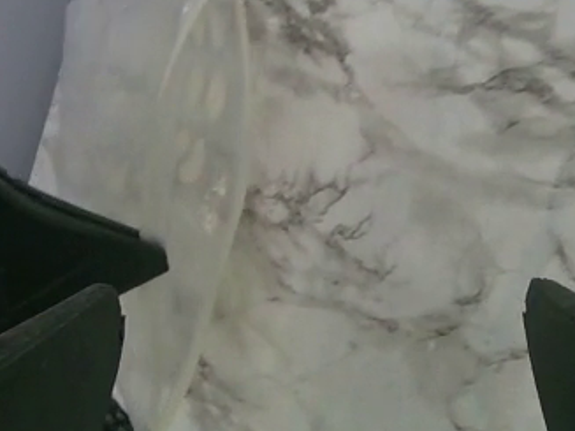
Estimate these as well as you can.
Measured from the camera, the point at column 421, row 85 is 35 centimeters away.
The picture puts the point at column 173, row 400 at a depth of 47 centimeters.
The distance from the camera to the point at column 408, row 306 comes out to 34 centimeters.
In camera coordinates, the point at column 257, row 58 has a depth of 45 centimeters.
From the camera's viewpoint, the closer of the point at column 317, row 280 and the point at column 46, row 150 is the point at column 317, row 280.
The point at column 2, row 50 is at a depth of 68 centimeters.
